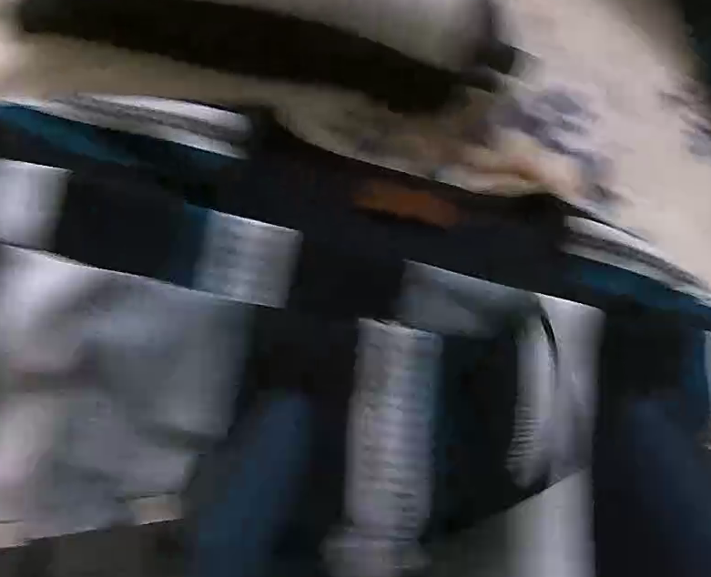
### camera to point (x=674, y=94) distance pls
316 mm

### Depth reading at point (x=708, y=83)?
331 mm

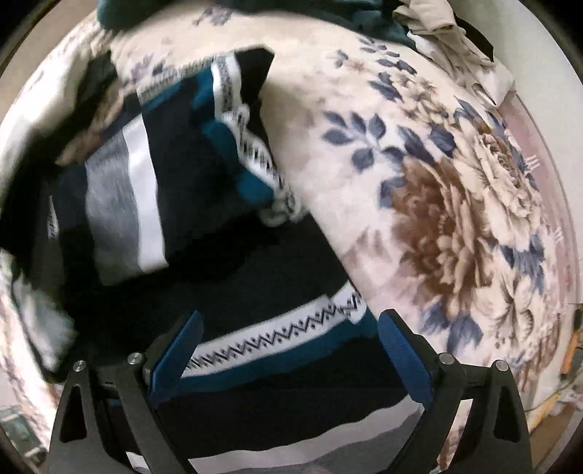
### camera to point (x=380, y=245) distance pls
179 mm

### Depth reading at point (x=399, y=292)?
173 mm

